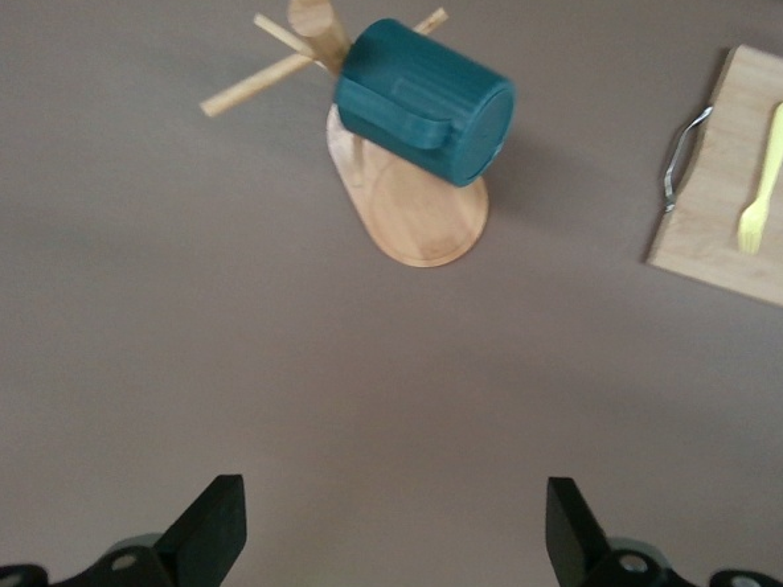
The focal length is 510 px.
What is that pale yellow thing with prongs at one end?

A fork

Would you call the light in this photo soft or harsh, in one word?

Soft

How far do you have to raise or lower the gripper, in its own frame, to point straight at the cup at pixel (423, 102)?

7.0 inches up.

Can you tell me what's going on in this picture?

A teal mug hangs on a wooden stand, with a yellow fork on a wooden board to the right and two dark gripper fingers at the bottom.

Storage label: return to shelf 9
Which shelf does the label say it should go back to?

Shelf 9

